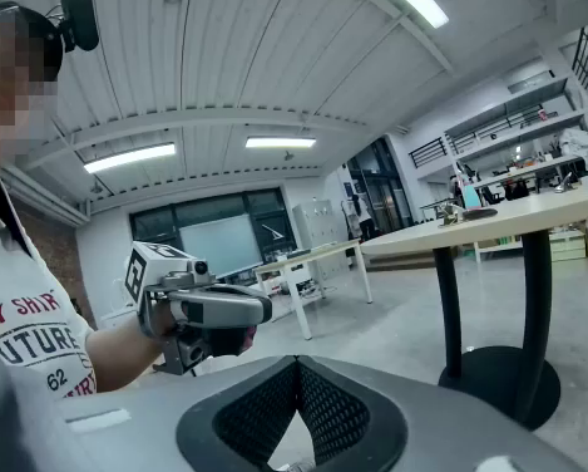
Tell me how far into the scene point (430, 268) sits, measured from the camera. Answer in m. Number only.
2.40
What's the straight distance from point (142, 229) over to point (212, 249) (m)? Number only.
1.62
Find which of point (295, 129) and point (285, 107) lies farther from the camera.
point (295, 129)
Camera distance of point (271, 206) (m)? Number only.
4.50
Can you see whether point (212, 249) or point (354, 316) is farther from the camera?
point (212, 249)
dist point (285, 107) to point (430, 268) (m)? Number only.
3.12
